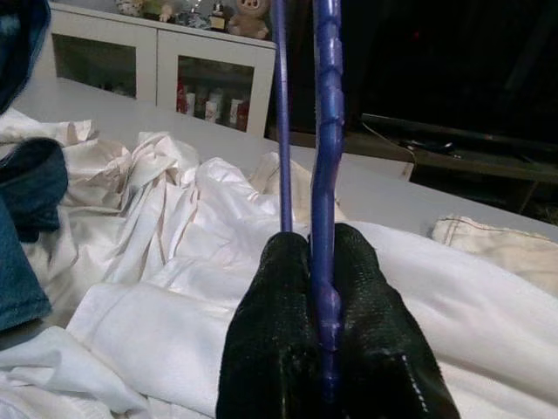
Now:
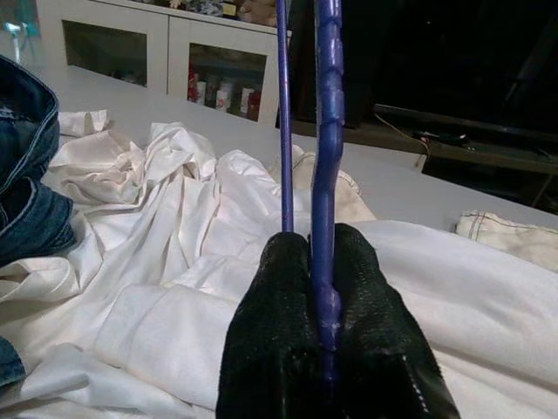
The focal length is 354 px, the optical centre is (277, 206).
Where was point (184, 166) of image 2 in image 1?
[166, 172]
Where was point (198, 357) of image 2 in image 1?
[156, 349]
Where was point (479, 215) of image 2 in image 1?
[454, 219]
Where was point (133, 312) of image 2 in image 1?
[99, 310]
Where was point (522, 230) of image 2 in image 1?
[495, 233]
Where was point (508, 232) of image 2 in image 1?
[482, 235]
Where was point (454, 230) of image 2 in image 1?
[431, 234]
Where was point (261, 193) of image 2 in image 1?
[237, 199]
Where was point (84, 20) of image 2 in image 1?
[74, 34]
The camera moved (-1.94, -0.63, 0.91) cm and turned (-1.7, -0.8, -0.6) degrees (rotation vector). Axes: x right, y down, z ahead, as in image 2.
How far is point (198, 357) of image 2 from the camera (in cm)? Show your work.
Same point in image 1: (156, 349)
Lens distortion: small
Without the rotation = (156, 349) rotated by (1.7, 0.8, 0.6) degrees = (161, 335)
Shift in x = 161 - 198 = -37 px
Pixels from centre = 161 - 277 = -116 px
Depth = (focal length * move right - pixels from centre * move ahead) / shift = (354 * (-1.94) - (-116) * 0.91) / (-37) = (-686.76 - (-105.56)) / (-37) = -581.2 / (-37) = 15.7 cm
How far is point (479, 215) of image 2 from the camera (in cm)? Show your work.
Same point in image 1: (454, 219)
Lens distortion: small
Without the rotation = (454, 219) rotated by (1.7, 0.8, 0.6) degrees = (460, 210)
Shift in x = 460 - 479 = -19 px
Pixels from centre = 460 - 277 = 183 px
Depth = (focal length * move right - pixels from centre * move ahead) / shift = (354 * (-1.94) - 183 * 0.91) / (-19) = (-686.76 - 166.53) / (-19) = -853.29 / (-19) = 44.9 cm
